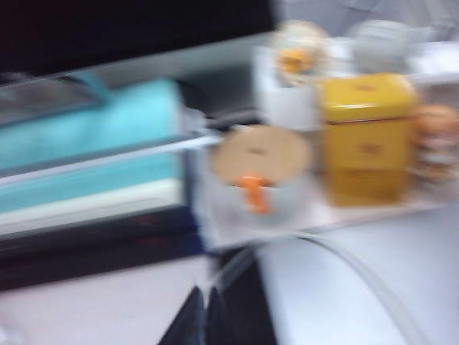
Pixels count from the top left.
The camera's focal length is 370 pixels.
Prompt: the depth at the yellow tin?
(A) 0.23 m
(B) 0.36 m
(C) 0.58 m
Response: B

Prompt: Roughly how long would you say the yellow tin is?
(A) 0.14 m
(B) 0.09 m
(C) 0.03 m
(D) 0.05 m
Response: A

